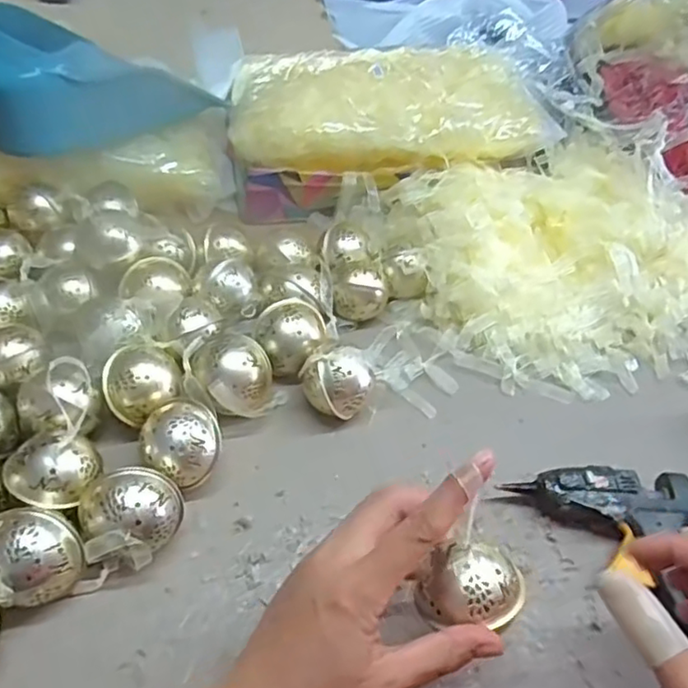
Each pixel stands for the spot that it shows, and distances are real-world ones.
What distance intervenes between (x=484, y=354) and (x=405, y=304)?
0.090 m

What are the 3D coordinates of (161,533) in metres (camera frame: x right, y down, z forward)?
(-0.112, 0.116, 0.395)

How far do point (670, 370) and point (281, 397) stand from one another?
339 mm

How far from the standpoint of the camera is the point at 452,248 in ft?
1.896

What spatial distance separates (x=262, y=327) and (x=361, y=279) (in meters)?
0.104

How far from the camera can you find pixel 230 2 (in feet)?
3.403

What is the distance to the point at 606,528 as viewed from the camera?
458 mm

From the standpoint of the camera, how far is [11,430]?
44.1 centimetres

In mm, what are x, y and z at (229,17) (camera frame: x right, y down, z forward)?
(-186, -529, 1046)

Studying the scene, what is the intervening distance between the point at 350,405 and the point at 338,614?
0.640 ft

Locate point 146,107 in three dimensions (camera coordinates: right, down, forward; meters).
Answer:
(-0.181, -0.216, 0.590)

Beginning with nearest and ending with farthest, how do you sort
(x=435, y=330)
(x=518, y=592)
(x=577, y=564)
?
(x=518, y=592) < (x=577, y=564) < (x=435, y=330)

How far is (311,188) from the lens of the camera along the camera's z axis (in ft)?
2.106

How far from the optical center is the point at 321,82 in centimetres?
63.7

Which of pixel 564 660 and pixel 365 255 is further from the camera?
pixel 365 255

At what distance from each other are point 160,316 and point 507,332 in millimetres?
287

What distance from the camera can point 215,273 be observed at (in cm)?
53.6

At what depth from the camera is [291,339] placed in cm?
49.7

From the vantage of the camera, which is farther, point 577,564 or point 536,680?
point 577,564

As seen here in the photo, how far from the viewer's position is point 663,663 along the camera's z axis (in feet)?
1.038

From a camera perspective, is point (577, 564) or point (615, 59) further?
point (615, 59)

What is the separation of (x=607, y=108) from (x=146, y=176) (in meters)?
0.490

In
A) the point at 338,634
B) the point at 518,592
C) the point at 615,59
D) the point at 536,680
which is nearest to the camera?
the point at 338,634
